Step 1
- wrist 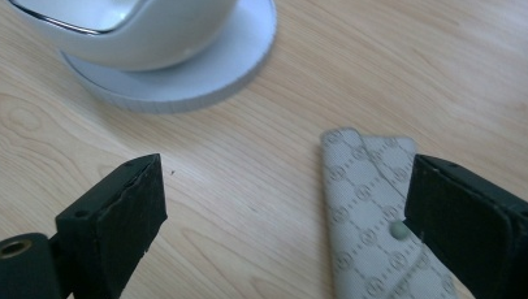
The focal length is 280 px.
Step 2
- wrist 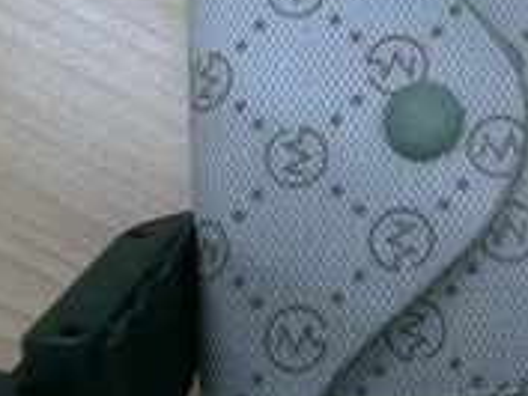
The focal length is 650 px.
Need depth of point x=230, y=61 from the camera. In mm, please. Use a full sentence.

From the viewpoint of this photo, point x=230, y=61 is 83 mm away.

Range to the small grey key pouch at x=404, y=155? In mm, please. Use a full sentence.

The depth of the small grey key pouch at x=404, y=155 is 79 mm.

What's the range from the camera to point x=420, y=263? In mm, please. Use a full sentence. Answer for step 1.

Measured from the camera, point x=420, y=263 is 147 mm away.

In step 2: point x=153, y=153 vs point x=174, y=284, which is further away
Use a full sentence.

Looking at point x=153, y=153 and point x=174, y=284, the one further back is point x=153, y=153.

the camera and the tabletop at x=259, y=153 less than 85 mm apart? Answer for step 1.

no

